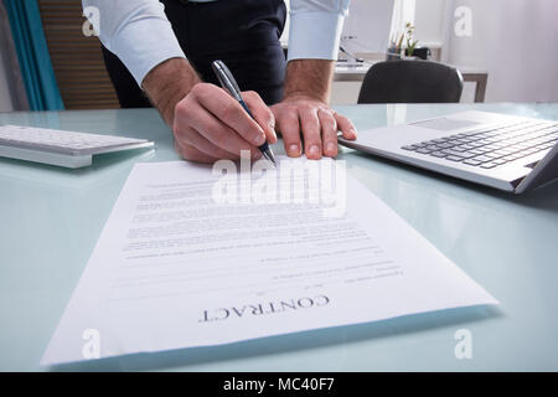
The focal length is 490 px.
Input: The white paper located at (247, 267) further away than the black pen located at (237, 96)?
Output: no
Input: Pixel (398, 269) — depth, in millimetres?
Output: 280 millimetres
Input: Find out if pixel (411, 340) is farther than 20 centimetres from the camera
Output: yes
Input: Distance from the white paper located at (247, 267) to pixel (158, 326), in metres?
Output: 0.060 metres
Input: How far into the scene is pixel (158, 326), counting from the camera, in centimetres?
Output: 24.8 centimetres
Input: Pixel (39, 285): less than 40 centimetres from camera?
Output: yes
